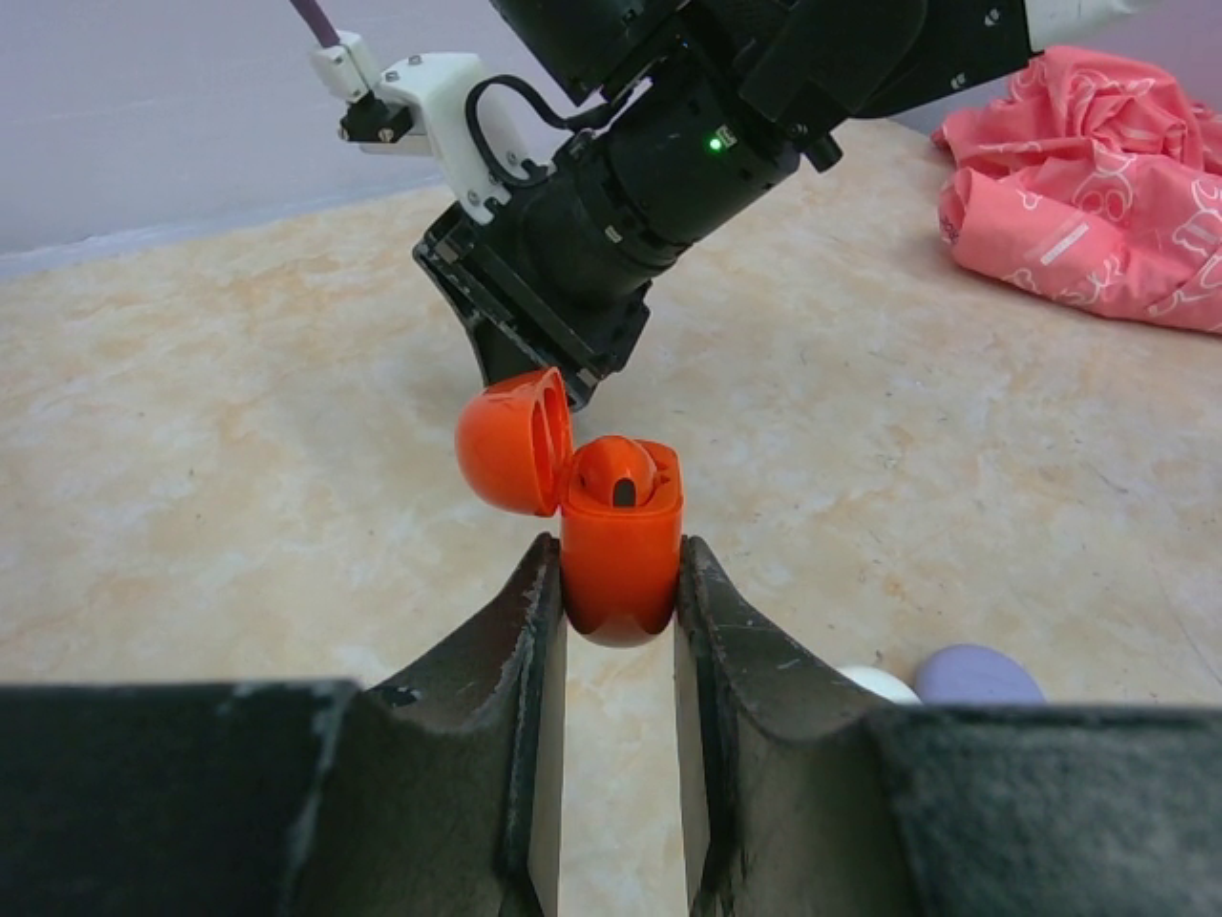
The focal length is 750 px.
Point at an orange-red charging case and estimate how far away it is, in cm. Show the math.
Pixel: (617, 488)
Edges: (508, 381), (672, 605)
Size in the image = sqrt((672 - 508)^2 + (605 - 381)^2) = 278 px
Physical size: about 4.7 cm
Depth = focal length * physical size / size in the image = 750 * 4.7 / 278 = 12.7 cm
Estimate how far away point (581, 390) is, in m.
0.337
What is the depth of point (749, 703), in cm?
7.0
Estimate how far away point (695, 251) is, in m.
0.569
